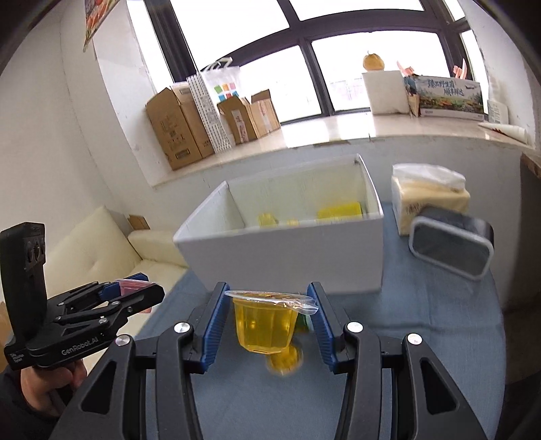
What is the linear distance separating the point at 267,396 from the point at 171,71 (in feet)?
4.913

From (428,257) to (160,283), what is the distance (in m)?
1.007

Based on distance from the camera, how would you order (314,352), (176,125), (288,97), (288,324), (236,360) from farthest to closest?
(288,97) → (176,125) → (236,360) → (314,352) → (288,324)

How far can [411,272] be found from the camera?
0.242 m

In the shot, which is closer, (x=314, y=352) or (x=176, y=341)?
(x=176, y=341)

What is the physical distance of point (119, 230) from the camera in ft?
3.520

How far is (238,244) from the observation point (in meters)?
0.254

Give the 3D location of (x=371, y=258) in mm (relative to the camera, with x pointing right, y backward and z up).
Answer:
(120, -215, -28)

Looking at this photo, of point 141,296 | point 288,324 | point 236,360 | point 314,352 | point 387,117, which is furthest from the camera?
point 387,117

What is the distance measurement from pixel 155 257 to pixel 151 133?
0.670m

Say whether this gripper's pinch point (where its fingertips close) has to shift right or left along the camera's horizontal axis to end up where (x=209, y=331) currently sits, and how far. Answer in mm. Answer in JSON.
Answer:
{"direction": "left", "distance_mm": 24}

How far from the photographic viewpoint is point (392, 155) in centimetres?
39.0

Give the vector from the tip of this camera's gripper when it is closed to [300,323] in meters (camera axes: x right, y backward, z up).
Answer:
(0.039, -0.100, -0.070)

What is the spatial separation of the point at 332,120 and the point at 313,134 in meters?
0.265

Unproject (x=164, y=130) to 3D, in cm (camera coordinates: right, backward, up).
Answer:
(-48.2, -80.7, 48.7)

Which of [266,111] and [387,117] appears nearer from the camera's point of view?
[387,117]

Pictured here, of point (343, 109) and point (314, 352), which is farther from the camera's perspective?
point (343, 109)

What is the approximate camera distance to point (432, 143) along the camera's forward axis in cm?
32.1

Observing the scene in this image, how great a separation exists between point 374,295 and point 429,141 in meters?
0.371

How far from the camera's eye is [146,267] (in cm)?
105.1

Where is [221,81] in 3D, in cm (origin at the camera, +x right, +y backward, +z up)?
(-21.0, -76.2, 71.0)

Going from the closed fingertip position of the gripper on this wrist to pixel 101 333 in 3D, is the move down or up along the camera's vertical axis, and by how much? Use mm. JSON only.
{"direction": "down", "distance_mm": 30}

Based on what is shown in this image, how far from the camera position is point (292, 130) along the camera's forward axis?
749mm

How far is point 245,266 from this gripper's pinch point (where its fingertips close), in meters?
0.150

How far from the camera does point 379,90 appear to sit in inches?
21.58

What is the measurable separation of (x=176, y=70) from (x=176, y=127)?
54.9cm

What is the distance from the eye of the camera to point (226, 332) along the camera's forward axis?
0.893ft
